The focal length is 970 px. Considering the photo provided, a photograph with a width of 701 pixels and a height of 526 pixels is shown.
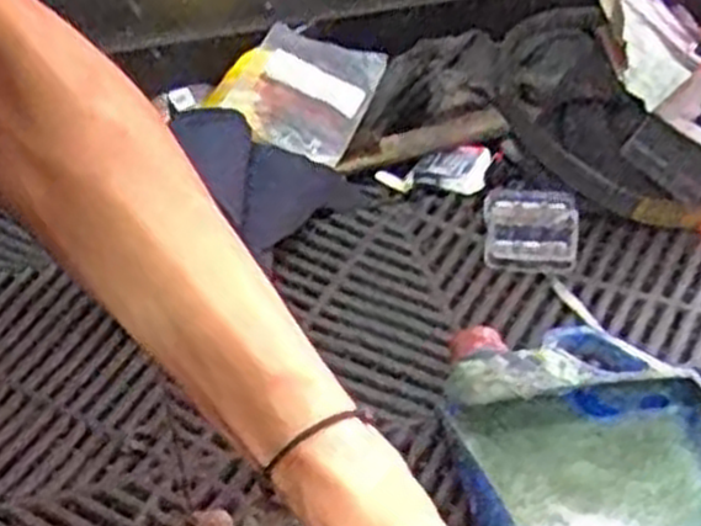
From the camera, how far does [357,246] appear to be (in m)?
0.738

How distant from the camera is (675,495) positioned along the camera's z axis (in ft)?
1.872

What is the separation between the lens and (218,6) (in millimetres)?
880

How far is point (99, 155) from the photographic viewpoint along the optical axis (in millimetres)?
364

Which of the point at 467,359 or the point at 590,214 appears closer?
the point at 467,359

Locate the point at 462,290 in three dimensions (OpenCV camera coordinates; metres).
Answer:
(0.078, 0.020, 0.707)

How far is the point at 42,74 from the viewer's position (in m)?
0.370

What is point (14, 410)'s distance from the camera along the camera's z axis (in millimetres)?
616

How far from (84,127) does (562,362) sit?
0.317 m

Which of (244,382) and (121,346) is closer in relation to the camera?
(244,382)

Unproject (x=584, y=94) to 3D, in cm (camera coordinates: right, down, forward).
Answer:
(18.8, -13.7, 83.8)

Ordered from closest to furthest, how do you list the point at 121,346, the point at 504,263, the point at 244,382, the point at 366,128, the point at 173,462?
the point at 244,382 → the point at 173,462 → the point at 121,346 → the point at 504,263 → the point at 366,128

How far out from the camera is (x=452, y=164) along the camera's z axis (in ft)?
2.566

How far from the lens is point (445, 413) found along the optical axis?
555 millimetres

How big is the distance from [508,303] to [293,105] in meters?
0.236

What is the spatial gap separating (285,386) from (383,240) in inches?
16.22

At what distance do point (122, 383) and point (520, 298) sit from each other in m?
0.290

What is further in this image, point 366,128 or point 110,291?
point 366,128

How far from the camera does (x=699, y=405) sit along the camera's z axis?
0.563 metres

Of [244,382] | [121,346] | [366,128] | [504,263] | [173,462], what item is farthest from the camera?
[366,128]

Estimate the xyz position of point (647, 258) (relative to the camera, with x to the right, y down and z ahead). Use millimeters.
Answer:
(210, -2, 732)

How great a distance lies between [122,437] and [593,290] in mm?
353

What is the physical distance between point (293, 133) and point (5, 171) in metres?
0.393
